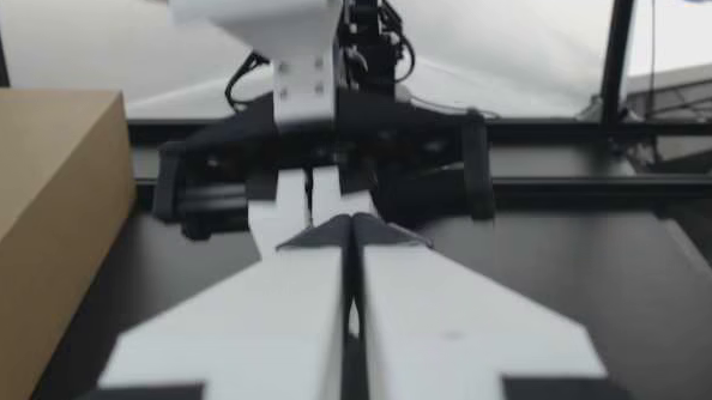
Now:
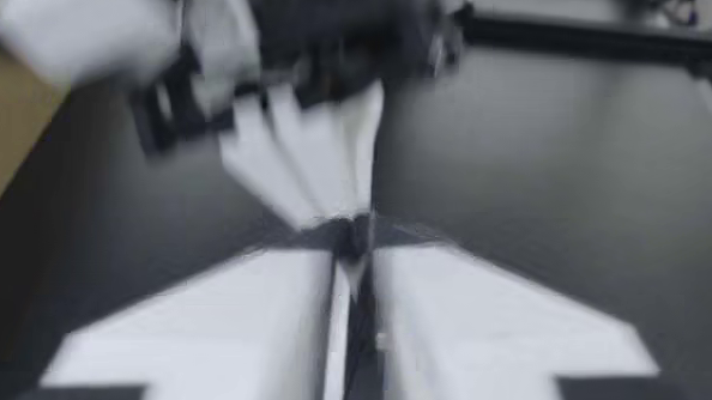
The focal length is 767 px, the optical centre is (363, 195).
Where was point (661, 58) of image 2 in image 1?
[630, 202]
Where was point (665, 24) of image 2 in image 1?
[631, 169]
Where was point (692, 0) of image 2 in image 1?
[653, 144]
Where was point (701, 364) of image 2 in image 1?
out of view
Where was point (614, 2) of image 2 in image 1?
[580, 156]
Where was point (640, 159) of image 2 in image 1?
[622, 303]
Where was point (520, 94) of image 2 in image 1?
[503, 253]
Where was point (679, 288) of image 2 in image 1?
out of view
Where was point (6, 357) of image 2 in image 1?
out of view
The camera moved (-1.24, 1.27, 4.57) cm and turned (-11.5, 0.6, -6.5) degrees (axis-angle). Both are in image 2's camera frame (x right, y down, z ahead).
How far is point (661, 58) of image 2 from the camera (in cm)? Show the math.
Same point in image 1: (630, 202)
Lens distortion: small
Corrected for the turn = (630, 202) rotated by (11.5, -0.6, 6.5) degrees = (631, 77)
Disparity in x = 631 - 661 = -30 px
Pixels from centre = 631 - 363 = 268 px
Depth = (focal length · move right - pixels from centre · move ahead) / disparity = (767 · (-1.24) - 268 · 4.57) / (-30) = (-951.08 - 1224.76) / (-30) = -2175.84 / (-30) = 72.5 cm
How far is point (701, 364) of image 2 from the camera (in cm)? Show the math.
Same point in image 1: out of view, so can't triangulate
Depth by eye ≈ 42.9 cm
